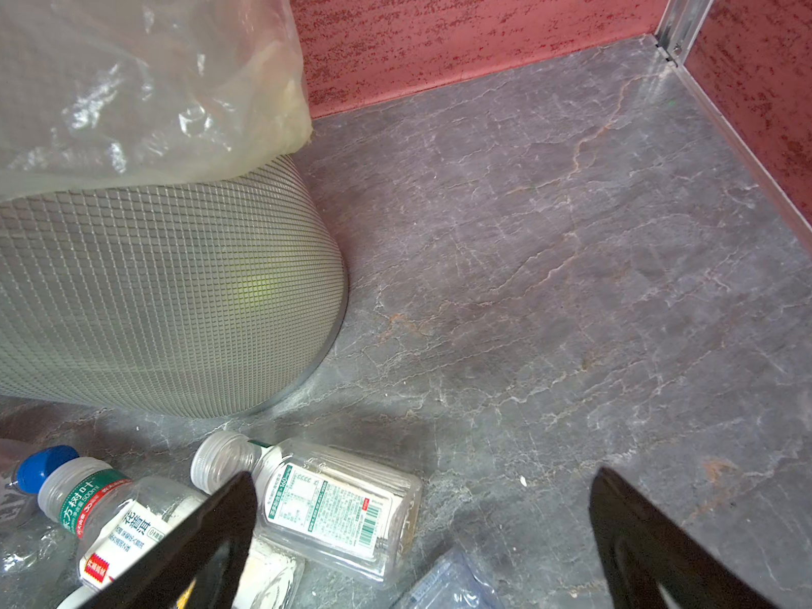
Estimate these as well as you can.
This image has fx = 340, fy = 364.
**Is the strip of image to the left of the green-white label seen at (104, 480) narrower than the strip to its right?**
Yes

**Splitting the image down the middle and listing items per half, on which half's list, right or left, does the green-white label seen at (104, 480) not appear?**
Right

